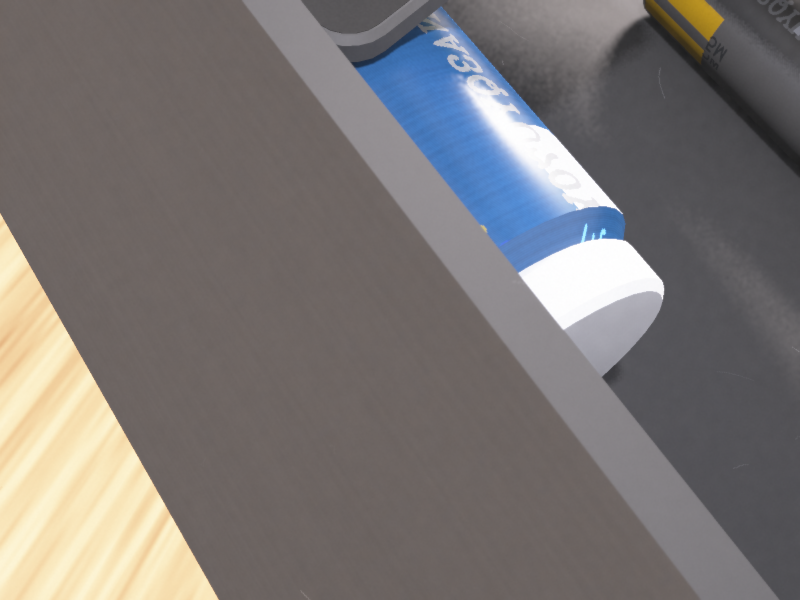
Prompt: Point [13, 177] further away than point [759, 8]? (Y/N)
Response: N

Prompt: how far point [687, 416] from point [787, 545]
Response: Approximately 4.5 centimetres.

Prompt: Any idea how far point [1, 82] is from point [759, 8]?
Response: Somewhere around 29.2 centimetres.

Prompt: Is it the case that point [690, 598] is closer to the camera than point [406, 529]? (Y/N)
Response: Y

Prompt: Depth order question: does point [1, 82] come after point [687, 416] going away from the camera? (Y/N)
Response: N

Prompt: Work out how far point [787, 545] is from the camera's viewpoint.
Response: Its depth is about 28.1 centimetres.

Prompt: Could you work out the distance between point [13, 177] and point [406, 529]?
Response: Roughly 14.6 centimetres in a straight line.

